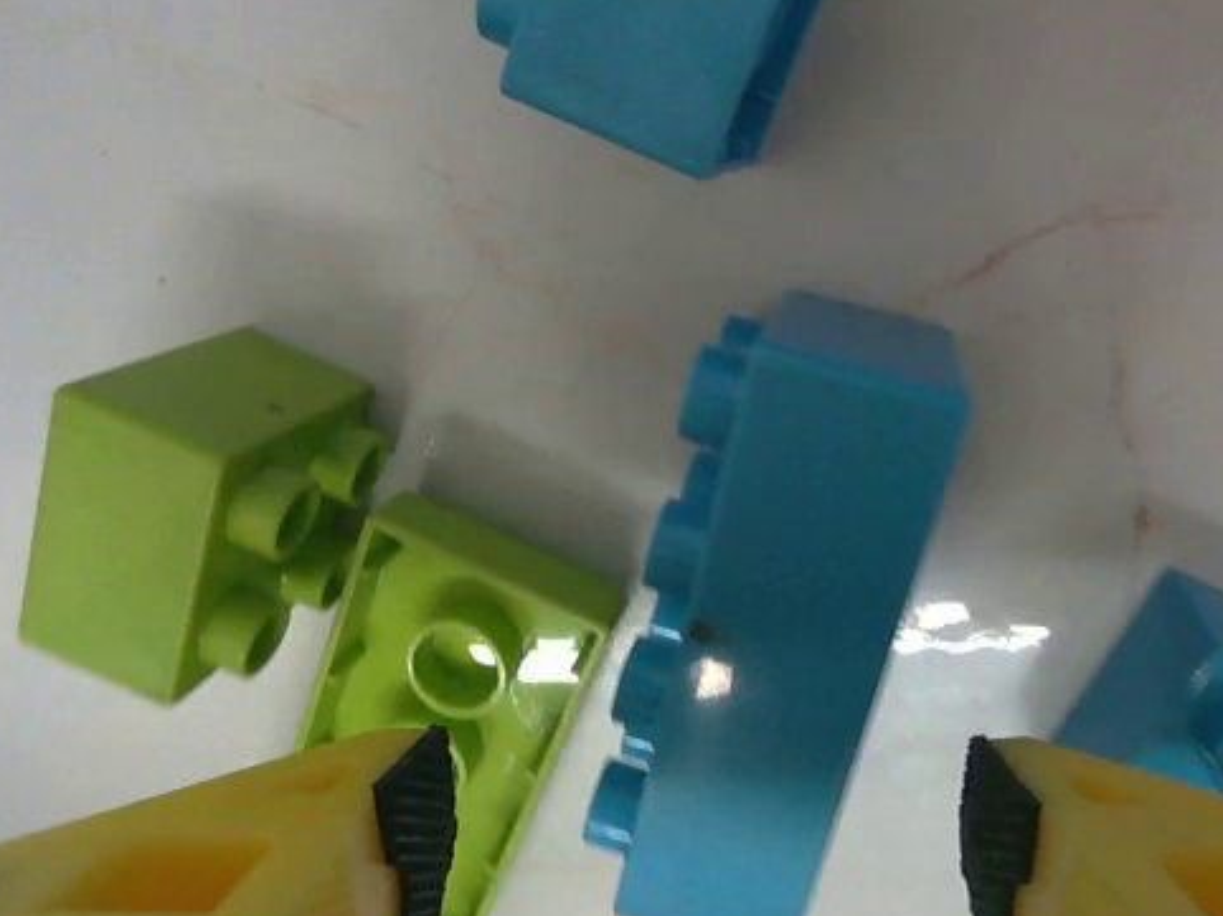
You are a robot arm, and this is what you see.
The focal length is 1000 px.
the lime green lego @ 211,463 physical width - 34 mm
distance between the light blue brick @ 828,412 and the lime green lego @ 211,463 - 60 mm
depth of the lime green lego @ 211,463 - 98 mm
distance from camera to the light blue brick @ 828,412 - 85 mm
